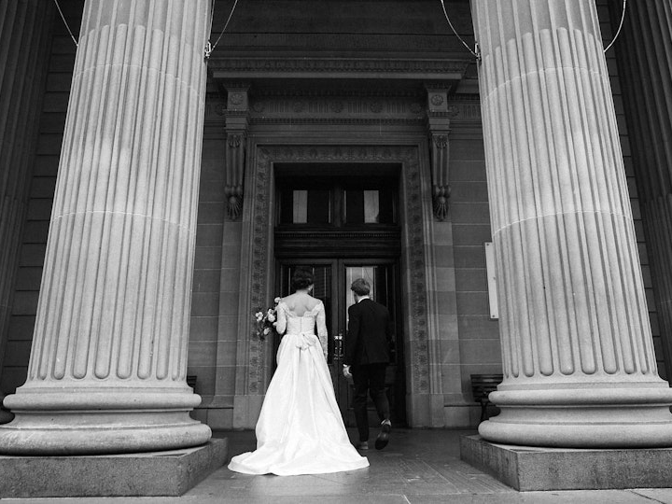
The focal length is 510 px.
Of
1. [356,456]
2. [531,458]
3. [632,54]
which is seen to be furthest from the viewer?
[632,54]

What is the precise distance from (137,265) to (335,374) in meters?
6.48

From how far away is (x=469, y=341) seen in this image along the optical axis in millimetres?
9909

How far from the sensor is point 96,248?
439 centimetres

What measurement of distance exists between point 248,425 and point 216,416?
0.62m

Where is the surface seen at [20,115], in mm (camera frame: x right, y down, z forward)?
(-5635, -2438, 9135)

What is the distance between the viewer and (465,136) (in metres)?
10.8

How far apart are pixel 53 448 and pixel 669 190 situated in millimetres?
9635

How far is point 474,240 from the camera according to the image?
34.0 ft

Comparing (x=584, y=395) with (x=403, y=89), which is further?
(x=403, y=89)

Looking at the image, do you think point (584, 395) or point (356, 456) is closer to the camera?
point (584, 395)

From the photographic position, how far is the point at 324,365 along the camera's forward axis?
243 inches

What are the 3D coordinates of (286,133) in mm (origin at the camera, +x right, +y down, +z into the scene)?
(-1047, -2494, 10729)

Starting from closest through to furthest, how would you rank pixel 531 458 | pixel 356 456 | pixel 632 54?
pixel 531 458, pixel 356 456, pixel 632 54

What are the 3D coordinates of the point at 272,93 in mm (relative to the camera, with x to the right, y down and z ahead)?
(-1343, -3321, 10745)

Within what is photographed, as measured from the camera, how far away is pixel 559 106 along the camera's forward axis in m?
4.86

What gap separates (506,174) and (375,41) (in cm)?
722

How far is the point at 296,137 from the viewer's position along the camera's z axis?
1072cm

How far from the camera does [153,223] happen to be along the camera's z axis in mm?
4632

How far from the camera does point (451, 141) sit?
10.8 m

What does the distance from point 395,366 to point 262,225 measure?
3.88 metres

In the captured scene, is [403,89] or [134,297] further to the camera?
[403,89]

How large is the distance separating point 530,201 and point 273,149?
22.8 ft
